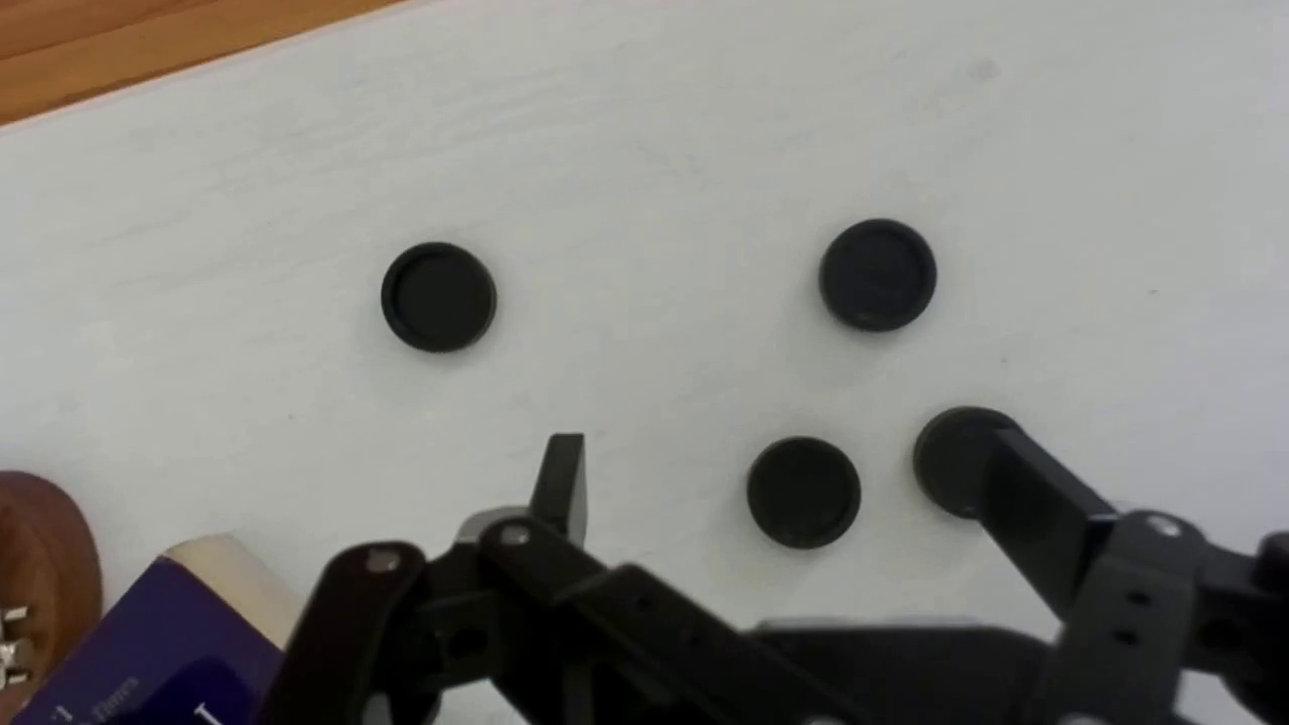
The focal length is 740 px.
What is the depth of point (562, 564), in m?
0.108
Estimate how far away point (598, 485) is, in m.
0.214
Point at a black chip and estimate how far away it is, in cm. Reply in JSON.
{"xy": [436, 290], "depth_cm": 20.9}
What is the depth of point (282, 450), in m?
0.217
